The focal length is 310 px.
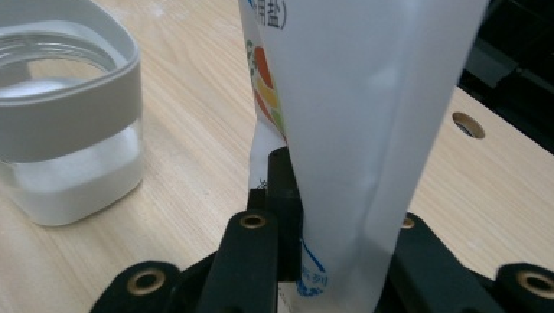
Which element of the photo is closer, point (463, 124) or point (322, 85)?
point (322, 85)

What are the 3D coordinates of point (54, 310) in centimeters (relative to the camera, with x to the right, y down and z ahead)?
(-11.4, 7.9, 16.3)

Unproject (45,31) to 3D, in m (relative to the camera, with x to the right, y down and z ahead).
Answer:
(-0.122, -0.066, 0.165)

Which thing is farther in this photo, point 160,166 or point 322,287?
point 160,166

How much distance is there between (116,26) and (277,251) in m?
0.154

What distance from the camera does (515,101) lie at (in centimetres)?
102.4

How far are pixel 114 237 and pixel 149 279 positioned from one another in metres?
0.153

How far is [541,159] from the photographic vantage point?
414 millimetres

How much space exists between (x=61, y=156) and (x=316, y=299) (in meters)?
0.130

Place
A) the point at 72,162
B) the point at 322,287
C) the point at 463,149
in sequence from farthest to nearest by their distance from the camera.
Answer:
the point at 463,149 → the point at 72,162 → the point at 322,287

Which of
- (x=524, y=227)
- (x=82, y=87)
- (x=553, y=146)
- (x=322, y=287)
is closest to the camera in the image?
(x=322, y=287)

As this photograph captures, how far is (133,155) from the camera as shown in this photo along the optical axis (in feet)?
0.621

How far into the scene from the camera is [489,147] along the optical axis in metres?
0.391

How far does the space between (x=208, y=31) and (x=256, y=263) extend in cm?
34.8

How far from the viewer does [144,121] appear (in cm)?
25.3

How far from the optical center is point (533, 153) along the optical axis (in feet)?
1.371

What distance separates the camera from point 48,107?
122 mm

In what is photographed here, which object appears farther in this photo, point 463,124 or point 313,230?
point 463,124

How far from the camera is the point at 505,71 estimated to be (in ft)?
4.075

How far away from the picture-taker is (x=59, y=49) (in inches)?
6.88

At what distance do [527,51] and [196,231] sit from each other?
1.599 meters

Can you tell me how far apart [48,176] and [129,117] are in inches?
1.81

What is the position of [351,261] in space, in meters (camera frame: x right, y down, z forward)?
(0.016, 0.023, 0.069)
